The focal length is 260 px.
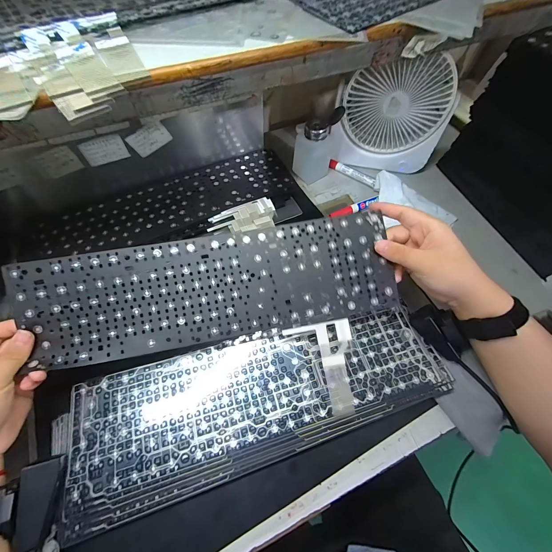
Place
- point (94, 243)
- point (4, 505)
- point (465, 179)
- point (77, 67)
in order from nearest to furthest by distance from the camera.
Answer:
point (77, 67) < point (4, 505) < point (94, 243) < point (465, 179)

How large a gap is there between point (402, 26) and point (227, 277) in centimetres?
32.4

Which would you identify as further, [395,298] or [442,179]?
[442,179]

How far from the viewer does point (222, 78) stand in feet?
0.804

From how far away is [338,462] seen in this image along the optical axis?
0.962ft

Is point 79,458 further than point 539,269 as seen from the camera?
No

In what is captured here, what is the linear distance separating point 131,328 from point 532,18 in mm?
625

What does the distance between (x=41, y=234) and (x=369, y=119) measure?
58.3 cm

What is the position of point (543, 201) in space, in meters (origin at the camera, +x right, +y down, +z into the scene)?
(0.399, -0.111, 0.388)

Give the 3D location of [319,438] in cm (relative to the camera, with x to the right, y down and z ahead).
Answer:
(4.9, 18.2, 29.2)

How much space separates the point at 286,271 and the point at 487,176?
16.55 inches

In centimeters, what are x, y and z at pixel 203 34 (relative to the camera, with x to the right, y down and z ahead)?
(-6.9, -22.9, 24.7)

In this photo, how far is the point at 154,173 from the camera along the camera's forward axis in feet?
1.614

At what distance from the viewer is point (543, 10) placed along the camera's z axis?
323 millimetres

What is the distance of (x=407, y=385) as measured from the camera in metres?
0.315

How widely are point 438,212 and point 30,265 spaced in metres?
0.600

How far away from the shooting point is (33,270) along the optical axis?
11.15 inches

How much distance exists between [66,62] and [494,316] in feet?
1.556

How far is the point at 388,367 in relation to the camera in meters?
0.325

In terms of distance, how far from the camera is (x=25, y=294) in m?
0.279

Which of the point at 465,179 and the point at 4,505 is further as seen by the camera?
the point at 465,179

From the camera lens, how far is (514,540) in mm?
919

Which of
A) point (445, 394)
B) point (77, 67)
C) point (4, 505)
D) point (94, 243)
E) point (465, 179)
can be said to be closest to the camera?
point (77, 67)
